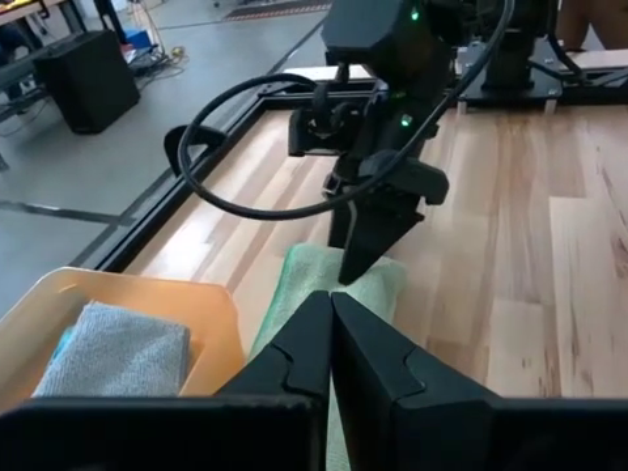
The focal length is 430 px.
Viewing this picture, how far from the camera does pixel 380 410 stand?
0.065 m

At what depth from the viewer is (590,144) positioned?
1.581ft

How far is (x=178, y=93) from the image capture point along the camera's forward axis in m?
3.458

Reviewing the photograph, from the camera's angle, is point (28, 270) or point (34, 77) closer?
point (28, 270)

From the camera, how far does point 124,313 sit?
0.316 metres

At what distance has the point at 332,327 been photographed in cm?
8.4

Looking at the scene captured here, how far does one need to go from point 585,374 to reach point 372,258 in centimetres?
16.0

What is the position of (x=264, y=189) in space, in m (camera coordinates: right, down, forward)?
(-0.062, -0.058, 0.526)

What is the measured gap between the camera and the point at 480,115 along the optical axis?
57.4 cm

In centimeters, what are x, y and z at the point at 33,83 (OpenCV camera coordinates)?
(-224.6, -122.0, 327.9)

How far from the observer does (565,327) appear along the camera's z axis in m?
0.313

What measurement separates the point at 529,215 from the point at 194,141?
43.7cm

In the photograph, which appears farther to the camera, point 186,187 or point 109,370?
point 186,187

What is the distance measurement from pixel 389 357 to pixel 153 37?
4.865 m

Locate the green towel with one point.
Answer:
(301, 283)

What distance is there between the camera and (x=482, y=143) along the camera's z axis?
1.713 feet

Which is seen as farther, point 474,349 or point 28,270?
point 28,270

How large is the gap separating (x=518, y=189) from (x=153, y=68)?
4.351m
